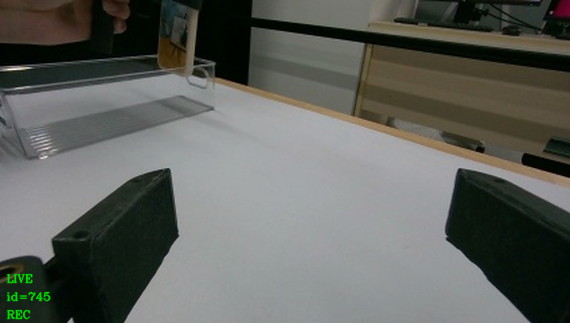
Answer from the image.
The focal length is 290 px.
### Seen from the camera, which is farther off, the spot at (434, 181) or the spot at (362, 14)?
spot at (362, 14)

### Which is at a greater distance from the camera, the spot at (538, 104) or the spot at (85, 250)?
spot at (538, 104)

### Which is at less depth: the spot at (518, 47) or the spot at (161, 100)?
spot at (161, 100)

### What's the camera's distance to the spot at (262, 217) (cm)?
24.8

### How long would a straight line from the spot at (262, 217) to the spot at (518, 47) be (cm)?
128.4

